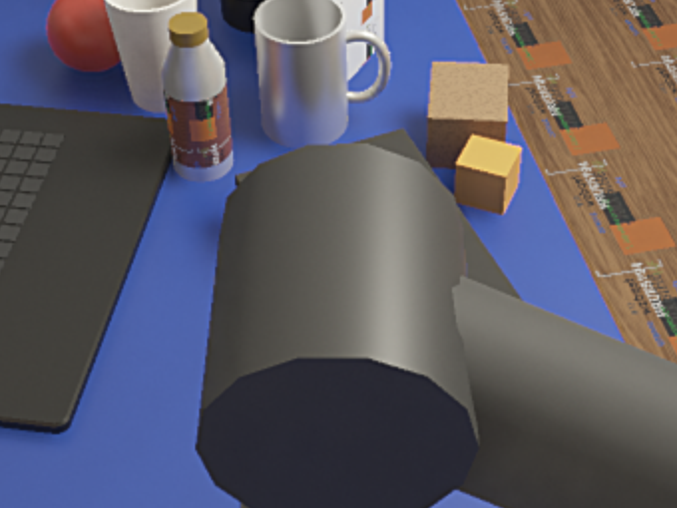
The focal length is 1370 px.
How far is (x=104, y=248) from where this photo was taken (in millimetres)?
1063

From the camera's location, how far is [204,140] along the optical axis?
110.3 cm

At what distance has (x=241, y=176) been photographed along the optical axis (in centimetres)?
106.3

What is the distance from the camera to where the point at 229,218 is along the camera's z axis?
541 mm

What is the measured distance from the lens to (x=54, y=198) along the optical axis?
110.5 centimetres

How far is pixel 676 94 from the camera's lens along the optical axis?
105.64 inches

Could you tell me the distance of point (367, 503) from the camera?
1.688ft
